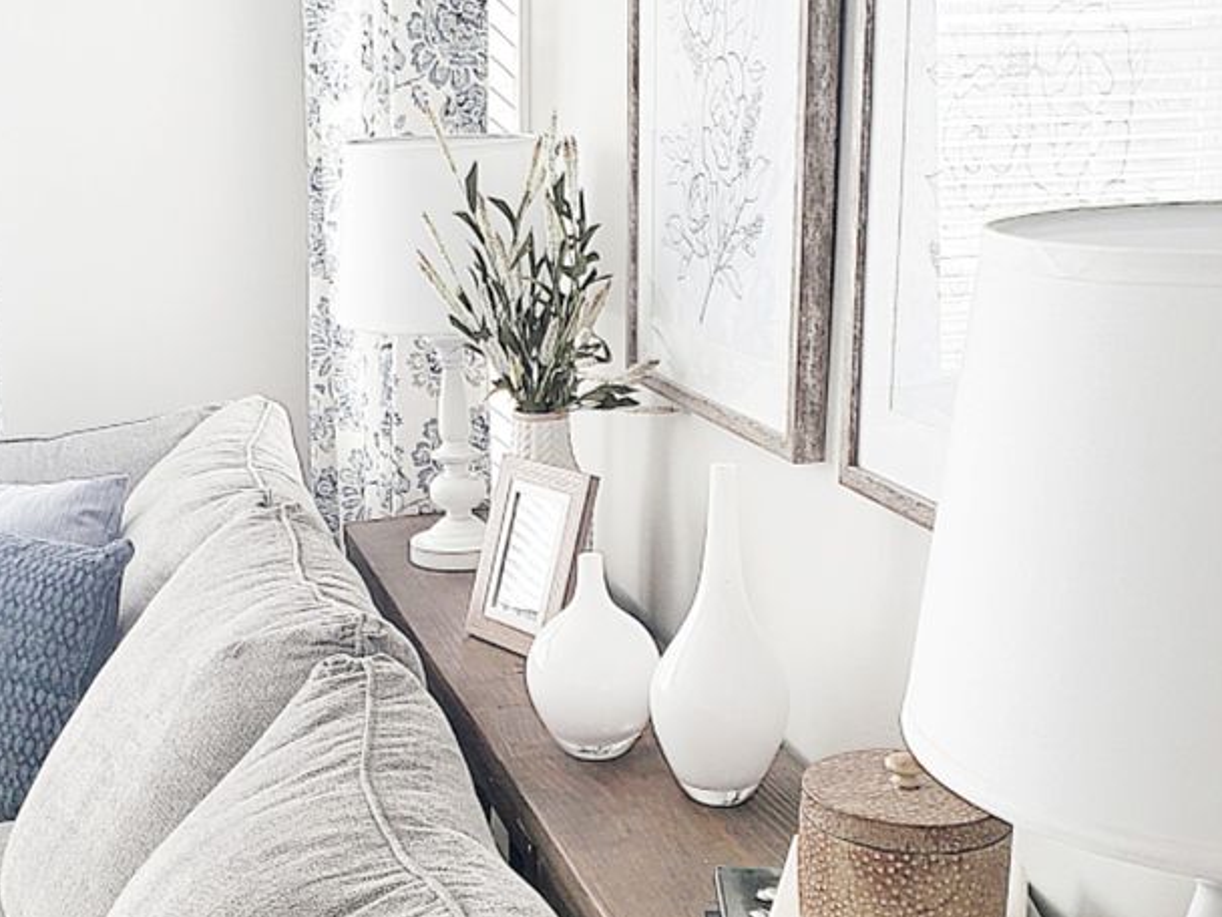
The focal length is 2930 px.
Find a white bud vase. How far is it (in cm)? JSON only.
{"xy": [720, 674], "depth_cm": 239.6}
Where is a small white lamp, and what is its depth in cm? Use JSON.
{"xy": [413, 302], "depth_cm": 330.7}
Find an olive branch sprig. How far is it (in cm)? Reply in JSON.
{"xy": [533, 286], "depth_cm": 306.2}
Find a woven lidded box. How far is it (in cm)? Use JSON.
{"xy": [899, 865], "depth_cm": 190.9}
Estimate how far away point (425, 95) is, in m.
3.649
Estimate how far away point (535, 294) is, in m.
3.072
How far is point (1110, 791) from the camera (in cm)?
149.3
